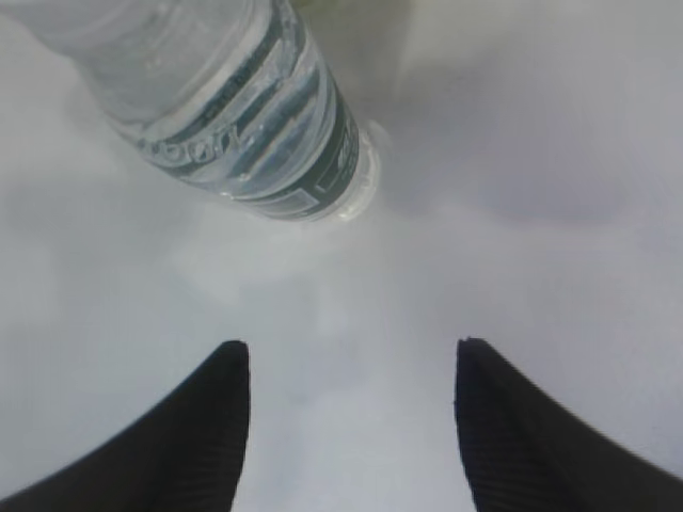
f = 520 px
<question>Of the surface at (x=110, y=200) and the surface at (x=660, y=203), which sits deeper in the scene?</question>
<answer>The surface at (x=110, y=200)</answer>
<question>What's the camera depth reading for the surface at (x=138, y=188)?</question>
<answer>Around 26.7 cm</answer>
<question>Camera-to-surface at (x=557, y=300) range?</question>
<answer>Around 22.7 cm</answer>
